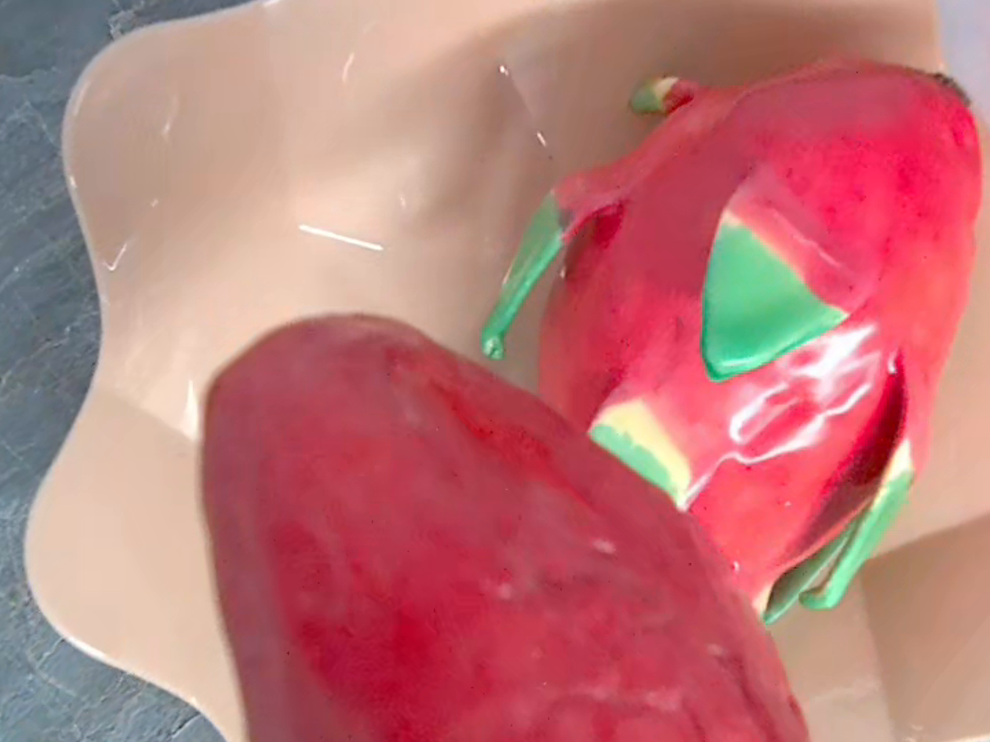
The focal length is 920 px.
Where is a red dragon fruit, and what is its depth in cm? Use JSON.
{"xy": [764, 285], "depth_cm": 16.5}
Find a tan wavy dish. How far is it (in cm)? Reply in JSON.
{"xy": [314, 147], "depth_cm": 23.2}
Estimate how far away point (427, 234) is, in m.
0.25
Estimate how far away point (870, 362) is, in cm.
17.4
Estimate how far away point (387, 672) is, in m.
0.07
